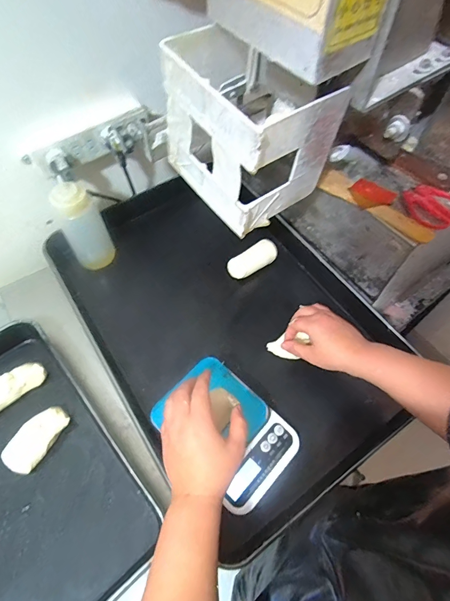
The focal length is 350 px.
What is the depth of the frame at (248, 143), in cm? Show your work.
Edges: (238, 39), (239, 237)
Real size ≈ 22.8 cm
Size in the image = sqrt((239 - 238)^2 + (237 - 39)^2) = 198 px
Depth = focal length * real size / size in the image = 350 * 22.8 / 198 = 40.3 cm
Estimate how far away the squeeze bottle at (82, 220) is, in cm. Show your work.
Edges: (60, 181), (103, 268)
Real size ≈ 16.5 cm
Size in the image = sqrt((103 - 60)^2 + (268 - 181)^2) = 97 px
Depth = focal length * real size / size in the image = 350 * 16.5 / 97 = 59.5 cm
